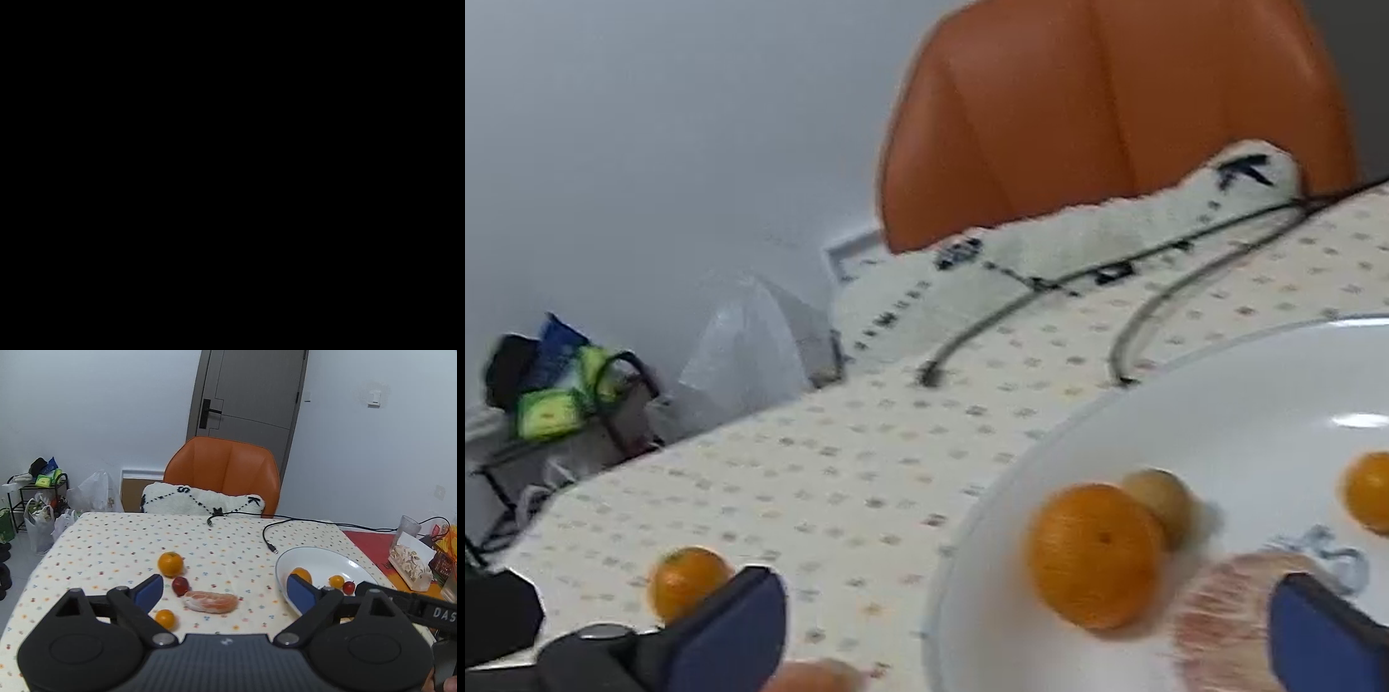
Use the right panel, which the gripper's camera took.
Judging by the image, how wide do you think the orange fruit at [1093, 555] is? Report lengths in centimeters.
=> approximately 4.5cm
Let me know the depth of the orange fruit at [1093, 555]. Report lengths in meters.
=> approximately 0.265m
